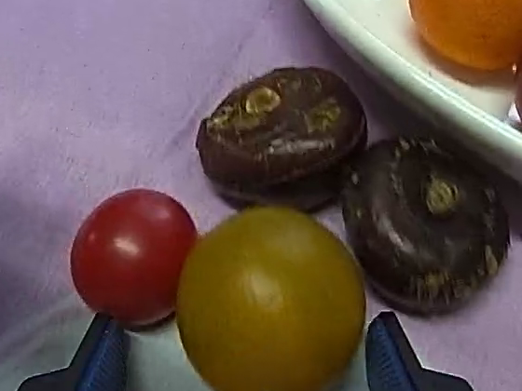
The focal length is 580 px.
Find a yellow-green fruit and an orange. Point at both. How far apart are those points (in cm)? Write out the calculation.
Yellow-green fruit: pixel (272, 288), depth ≈ 10.1 cm
Orange: pixel (479, 6), depth ≈ 14.9 cm
Difference in the image plane ≈ 9.2 cm
Depth difference = 14.9 - 10.1 = 4.8 cm
Distance = sqrt(difference in the image plane^2 + depth difference^2) = sqrt(9.2^2 + 4.8^2) = 10.4 cm
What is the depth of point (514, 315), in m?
0.129
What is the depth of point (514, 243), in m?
0.141
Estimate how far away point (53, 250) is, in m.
0.141
